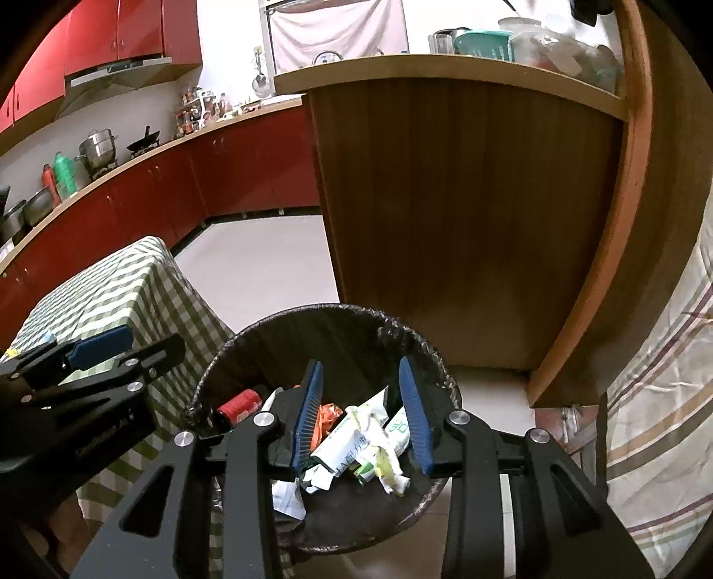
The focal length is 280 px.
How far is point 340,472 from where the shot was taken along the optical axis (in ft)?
0.684

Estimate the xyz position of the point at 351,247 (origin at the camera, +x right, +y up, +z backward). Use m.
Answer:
(-0.018, 0.103, -0.530)

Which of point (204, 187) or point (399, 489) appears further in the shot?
point (204, 187)

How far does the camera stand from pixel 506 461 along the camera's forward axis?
6.1 centimetres

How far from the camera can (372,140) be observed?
14.88 inches

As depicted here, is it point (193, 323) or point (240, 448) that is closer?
point (240, 448)

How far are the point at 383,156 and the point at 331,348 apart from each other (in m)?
0.309

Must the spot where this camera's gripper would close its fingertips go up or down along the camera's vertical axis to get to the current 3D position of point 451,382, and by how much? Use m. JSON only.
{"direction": "down", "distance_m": 0.026}

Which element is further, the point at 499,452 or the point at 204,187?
the point at 204,187

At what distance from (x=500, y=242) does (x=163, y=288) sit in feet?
1.804

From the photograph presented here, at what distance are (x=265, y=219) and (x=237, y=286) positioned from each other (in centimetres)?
74.6

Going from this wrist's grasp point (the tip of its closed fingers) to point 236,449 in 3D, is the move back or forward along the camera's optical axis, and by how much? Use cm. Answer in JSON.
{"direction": "back", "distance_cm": 6.7}

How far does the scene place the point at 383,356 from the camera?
26.0 cm

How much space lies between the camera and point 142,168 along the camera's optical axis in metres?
1.141

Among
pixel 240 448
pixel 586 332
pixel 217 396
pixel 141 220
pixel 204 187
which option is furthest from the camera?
pixel 204 187

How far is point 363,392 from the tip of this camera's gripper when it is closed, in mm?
165

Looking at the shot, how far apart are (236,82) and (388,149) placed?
2145mm

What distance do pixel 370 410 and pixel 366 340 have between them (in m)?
0.069

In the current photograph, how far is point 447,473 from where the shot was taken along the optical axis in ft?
0.208

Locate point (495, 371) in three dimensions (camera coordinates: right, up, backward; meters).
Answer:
(0.416, -0.219, -0.755)

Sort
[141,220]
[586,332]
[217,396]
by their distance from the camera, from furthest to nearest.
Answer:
[141,220], [586,332], [217,396]

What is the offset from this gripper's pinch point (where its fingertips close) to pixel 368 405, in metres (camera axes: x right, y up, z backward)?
(0.005, -0.060, -0.110)

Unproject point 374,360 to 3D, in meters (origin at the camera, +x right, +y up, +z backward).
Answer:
(0.013, -0.060, -0.270)

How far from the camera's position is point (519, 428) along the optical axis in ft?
1.988

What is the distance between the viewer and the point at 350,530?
0.564 feet

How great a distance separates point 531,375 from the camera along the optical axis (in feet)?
2.233

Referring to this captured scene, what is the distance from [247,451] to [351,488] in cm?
19.9
